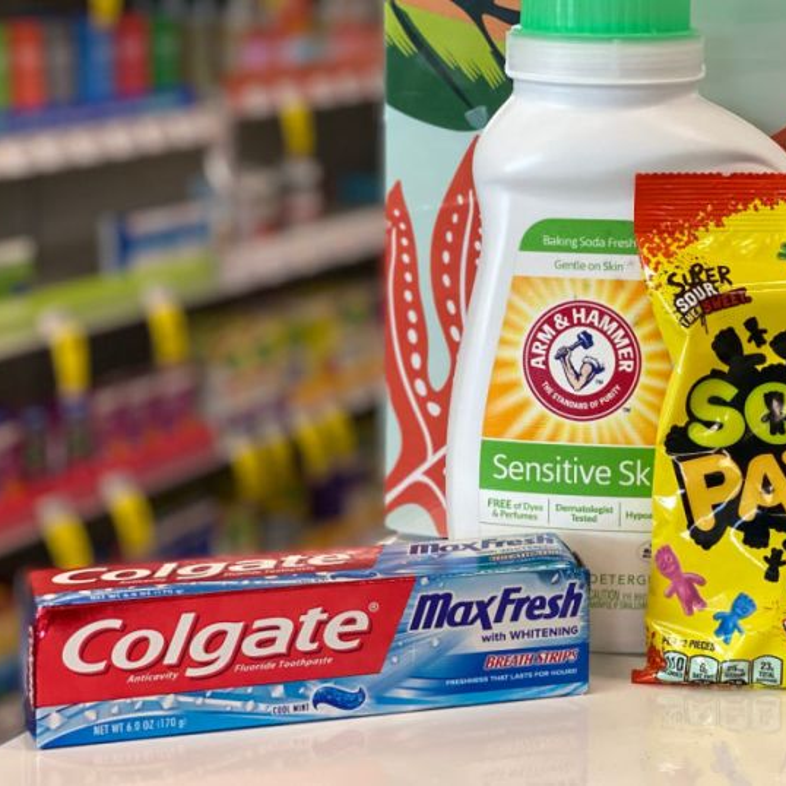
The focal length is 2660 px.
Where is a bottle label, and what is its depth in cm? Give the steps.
Location: (573, 386)
Endpoints: (564, 528), (585, 222)
Size in pixels = √((585 − 564)² + (528 − 222)²) = 307 px
Physical size ≈ 12.2 cm
Depth = focal length × physical size / size in pixels = 2660 × 12.2 / 307 = 105.7 cm
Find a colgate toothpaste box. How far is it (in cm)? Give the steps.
Location: (300, 639)
Endpoints: (25, 661), (586, 611)
Size in pixels = √((586 − 25)² + (661 − 611)²) = 563 px
Physical size ≈ 21.5 cm
Depth = focal length × physical size / size in pixels = 2660 × 21.5 / 563 = 101.6 cm
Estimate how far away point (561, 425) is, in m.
1.067
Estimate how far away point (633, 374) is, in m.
1.063
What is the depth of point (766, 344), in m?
1.041
